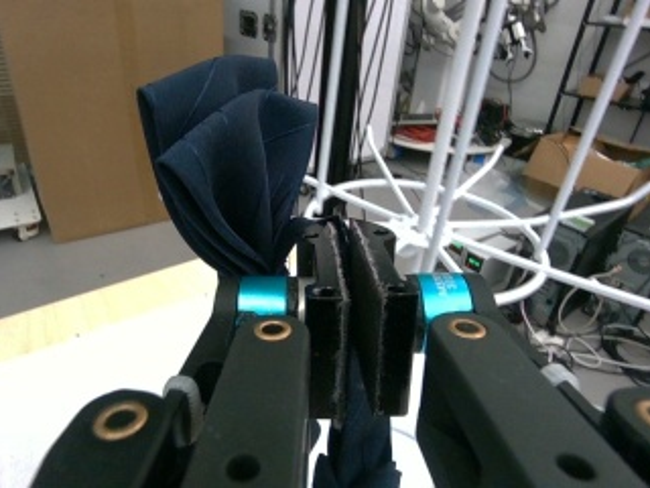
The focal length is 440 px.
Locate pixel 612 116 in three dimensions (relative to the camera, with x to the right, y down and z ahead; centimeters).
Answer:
(178.0, -78.9, 284.6)

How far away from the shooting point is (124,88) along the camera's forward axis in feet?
5.163

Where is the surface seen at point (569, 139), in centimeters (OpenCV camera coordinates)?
(137.5, -59.0, 257.1)

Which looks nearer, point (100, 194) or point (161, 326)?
point (161, 326)

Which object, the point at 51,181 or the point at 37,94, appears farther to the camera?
the point at 51,181

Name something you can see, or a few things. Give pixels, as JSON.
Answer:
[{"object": "cloth", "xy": [232, 161]}]

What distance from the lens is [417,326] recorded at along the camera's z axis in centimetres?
8.3

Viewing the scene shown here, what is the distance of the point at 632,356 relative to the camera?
1446 mm

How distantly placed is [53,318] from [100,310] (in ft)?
0.149

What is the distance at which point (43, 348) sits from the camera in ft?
1.248

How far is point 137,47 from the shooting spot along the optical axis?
5.041ft

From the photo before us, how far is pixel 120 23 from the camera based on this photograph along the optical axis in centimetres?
147.4

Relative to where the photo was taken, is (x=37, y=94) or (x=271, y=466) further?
(x=37, y=94)

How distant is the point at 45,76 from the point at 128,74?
0.895 ft

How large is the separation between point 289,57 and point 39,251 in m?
1.237

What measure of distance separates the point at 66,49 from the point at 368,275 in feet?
5.643

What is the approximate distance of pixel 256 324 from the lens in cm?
7.1

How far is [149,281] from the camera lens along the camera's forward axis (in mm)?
499
